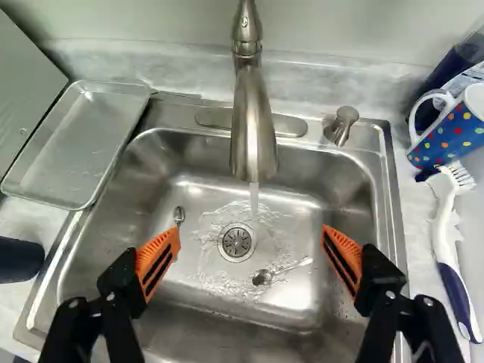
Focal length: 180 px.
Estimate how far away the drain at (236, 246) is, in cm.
50.7
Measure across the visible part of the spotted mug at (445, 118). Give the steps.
True size ≈ 12.1 cm
Opposite edges: (445, 90), (445, 163)
Apparent size = 163 − 90 = 73 px
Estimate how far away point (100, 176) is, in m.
0.367
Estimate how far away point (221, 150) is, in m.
0.434
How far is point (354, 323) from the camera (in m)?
0.304
